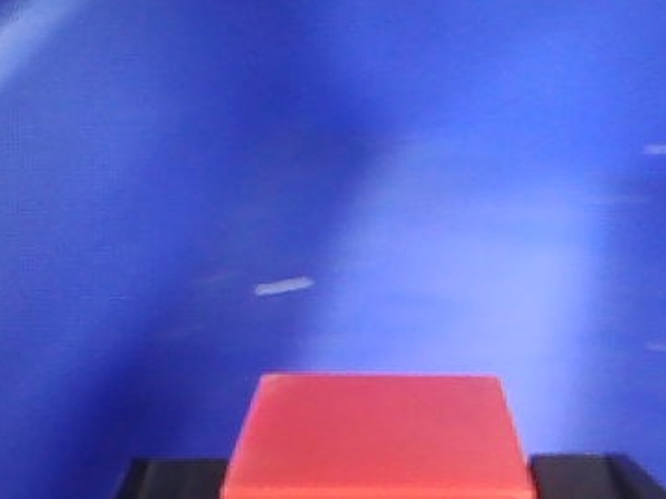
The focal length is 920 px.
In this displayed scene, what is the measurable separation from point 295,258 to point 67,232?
0.462 ft

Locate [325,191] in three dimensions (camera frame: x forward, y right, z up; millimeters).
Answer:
(499, -4, 31)

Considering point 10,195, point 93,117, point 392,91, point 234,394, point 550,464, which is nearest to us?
point 550,464

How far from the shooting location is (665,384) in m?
0.398

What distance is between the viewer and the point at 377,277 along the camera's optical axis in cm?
45.4

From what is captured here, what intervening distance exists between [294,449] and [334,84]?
0.430 metres

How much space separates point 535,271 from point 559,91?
0.099 m

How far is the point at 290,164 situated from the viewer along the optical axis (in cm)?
51.7

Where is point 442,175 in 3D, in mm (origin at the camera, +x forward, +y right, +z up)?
(504, 60, 41)

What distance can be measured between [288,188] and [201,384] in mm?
135

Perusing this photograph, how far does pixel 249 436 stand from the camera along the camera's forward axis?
0.365ft

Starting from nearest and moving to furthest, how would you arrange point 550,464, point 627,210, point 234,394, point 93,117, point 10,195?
point 550,464
point 10,195
point 93,117
point 234,394
point 627,210

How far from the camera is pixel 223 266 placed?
0.463m

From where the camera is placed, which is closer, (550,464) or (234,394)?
(550,464)

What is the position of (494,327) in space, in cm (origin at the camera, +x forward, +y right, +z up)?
(42.7, 7.6, -3.6)

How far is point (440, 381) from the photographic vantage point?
12.6 centimetres

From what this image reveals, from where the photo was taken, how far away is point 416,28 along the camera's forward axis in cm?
48.1

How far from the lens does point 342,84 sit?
1.703 ft

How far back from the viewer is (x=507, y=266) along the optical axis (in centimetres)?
45.4

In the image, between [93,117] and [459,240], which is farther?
[459,240]

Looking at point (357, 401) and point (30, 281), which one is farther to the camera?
point (30, 281)

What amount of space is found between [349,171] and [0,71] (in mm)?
238

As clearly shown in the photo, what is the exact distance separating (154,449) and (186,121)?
148mm
